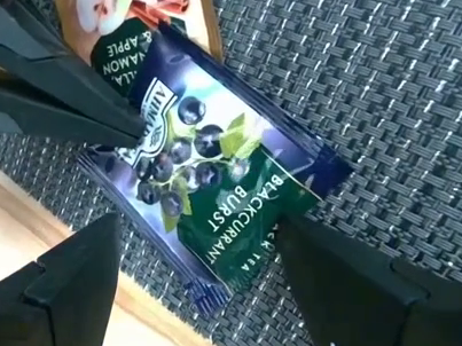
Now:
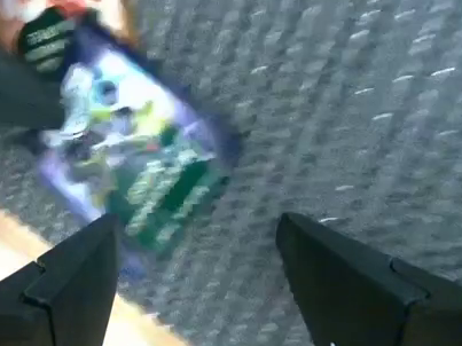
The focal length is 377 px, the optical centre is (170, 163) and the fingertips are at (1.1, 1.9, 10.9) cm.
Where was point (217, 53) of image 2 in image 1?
[316, 69]
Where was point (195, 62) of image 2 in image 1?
[288, 80]
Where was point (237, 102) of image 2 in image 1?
[339, 124]
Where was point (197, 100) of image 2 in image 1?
[290, 117]
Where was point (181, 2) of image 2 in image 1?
[275, 13]
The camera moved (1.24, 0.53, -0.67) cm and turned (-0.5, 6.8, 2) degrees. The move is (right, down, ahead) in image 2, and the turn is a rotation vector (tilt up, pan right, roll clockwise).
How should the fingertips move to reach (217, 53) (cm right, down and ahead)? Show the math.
Match in image 1: (316, 69)
Lens distortion: small
Corrected for the turn = (316, 69) rotated by (0.5, -6.8, -2) degrees = (264, 65)
Shift in x = 264 - 217 = 47 px
Pixels from centre = 264 - 170 = 94 px
Depth = (focal length * move right - pixels from centre * move ahead) / shift = (377 * 1.24 - 94 * (-0.67)) / 47 = (467.48 - (-62.98)) / 47 = 530.46 / 47 = 11.3 cm
Right of the camera = (x - centre x) * depth / focal length = (217 - 170) * 11.3 / 377 = 1.4 cm
Down from the camera = (y - centre y) * depth / focal length = (53 - 163) * 11.3 / 377 = -3.3 cm
From the fingertips = (right, down, depth) - fingertips = (1.4, -3.3, 11.3) - (1.1, 1.9, 10.9) = (0.3, -5.2, 0.4) cm
If I closed now, would that point be between the fingertips? no
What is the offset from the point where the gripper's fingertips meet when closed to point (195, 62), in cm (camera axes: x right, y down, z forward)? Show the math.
Match in image 1: (288, 80)
Lens distortion: small
Corrected for the turn = (288, 80) rotated by (0.5, -6.8, -2) degrees = (238, 76)
Shift in x = 238 - 195 = 43 px
Pixels from centre = 238 - 170 = 68 px
Depth = (focal length * move right - pixels from centre * move ahead) / shift = (377 * 1.24 - 68 * (-0.67)) / 43 = (467.48 - (-45.56)) / 43 = 513.04 / 43 = 11.9 cm
Right of the camera = (x - centre x) * depth / focal length = (195 - 170) * 11.9 / 377 = 0.8 cm
Down from the camera = (y - centre y) * depth / focal length = (62 - 163) * 11.9 / 377 = -3.2 cm
From the fingertips = (right, down, depth) - fingertips = (0.8, -3.2, 11.9) - (1.1, 1.9, 10.9) = (-0.3, -5.1, 1.0) cm
If I closed now, would that point be between the fingertips? no
